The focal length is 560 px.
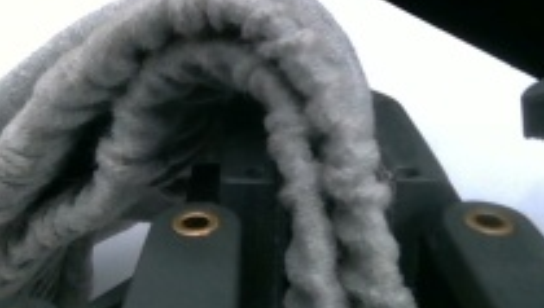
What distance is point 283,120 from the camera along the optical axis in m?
0.077

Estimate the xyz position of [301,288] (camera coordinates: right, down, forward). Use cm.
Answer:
(0.4, 1.8, 7.8)

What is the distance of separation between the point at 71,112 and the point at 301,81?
36mm

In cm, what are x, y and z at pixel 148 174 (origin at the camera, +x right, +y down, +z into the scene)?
(-2.0, 0.3, 9.1)

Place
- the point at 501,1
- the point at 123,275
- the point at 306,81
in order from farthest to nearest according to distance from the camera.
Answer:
1. the point at 501,1
2. the point at 123,275
3. the point at 306,81

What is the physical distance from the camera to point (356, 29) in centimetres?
39.2

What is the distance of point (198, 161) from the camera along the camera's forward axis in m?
0.098

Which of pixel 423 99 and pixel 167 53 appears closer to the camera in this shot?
pixel 167 53

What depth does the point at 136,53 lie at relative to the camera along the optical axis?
0.079 metres

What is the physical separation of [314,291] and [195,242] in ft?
0.058

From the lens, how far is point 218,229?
7.2 cm

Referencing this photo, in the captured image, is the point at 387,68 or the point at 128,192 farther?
the point at 387,68

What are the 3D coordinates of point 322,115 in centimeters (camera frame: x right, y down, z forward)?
(0.7, -0.5, 7.5)

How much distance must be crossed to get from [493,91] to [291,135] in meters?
0.320

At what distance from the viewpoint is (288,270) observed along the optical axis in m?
0.079

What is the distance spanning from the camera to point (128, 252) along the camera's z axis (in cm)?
23.0

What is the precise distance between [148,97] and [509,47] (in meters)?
1.152

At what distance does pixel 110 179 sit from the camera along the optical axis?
8.9 centimetres

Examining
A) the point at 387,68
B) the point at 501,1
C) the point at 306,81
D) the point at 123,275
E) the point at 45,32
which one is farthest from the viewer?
the point at 501,1

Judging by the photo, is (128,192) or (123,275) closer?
(128,192)

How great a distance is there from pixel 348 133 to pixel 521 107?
0.172 metres

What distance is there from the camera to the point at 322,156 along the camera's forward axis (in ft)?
0.251

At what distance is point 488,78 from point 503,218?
32.4 cm
